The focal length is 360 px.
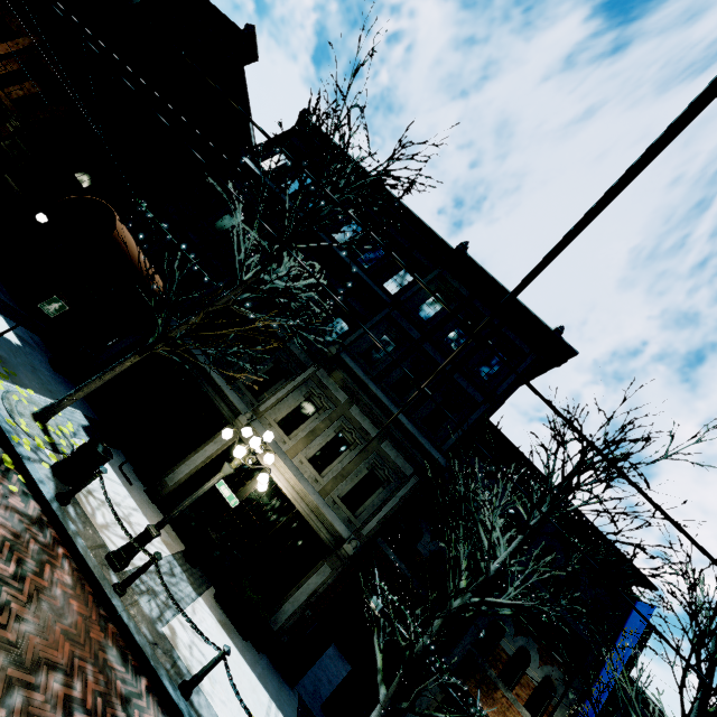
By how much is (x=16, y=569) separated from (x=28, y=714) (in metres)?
1.90

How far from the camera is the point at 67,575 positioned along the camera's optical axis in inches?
227

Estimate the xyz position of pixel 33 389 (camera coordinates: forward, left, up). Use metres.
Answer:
(9.00, 8.17, -0.77)

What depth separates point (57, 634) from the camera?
15.9 feet

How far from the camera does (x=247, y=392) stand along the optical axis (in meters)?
12.4

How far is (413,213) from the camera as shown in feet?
50.7

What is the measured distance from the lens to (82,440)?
9.37 metres

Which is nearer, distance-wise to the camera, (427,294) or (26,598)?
(26,598)

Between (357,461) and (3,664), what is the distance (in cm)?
859

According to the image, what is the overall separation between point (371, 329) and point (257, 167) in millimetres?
9584

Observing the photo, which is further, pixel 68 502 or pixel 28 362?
pixel 28 362

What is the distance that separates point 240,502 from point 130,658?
5258 mm

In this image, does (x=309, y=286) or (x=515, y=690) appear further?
(x=309, y=286)

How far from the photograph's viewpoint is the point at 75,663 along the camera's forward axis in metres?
4.76

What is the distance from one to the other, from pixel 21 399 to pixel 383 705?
32.3 feet

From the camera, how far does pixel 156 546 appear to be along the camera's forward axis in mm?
8789

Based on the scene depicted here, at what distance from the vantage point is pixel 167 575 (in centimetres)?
824

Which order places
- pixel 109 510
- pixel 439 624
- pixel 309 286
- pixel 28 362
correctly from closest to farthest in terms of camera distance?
pixel 439 624, pixel 109 510, pixel 28 362, pixel 309 286

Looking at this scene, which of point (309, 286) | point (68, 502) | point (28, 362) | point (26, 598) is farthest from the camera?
point (309, 286)

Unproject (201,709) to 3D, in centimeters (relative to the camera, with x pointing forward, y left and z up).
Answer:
(600, 264, -588)

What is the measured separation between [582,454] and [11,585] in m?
9.65

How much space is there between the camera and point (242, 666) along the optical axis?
27.2ft

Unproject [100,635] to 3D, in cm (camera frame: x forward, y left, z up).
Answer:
(546, 393, -422)
